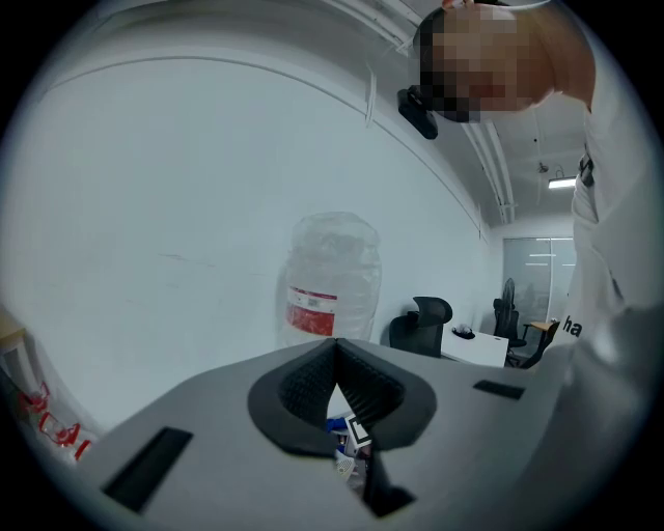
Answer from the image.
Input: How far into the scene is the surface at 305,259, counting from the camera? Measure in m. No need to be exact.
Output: I'd estimate 0.35 m.
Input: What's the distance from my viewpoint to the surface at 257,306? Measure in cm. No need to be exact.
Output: About 47 cm.
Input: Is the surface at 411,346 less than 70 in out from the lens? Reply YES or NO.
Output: YES
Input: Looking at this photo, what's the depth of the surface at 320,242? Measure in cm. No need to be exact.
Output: The surface at 320,242 sits about 34 cm away.
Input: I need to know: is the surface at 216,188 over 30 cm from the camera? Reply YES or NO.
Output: YES
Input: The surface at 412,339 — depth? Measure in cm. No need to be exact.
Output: About 75 cm.
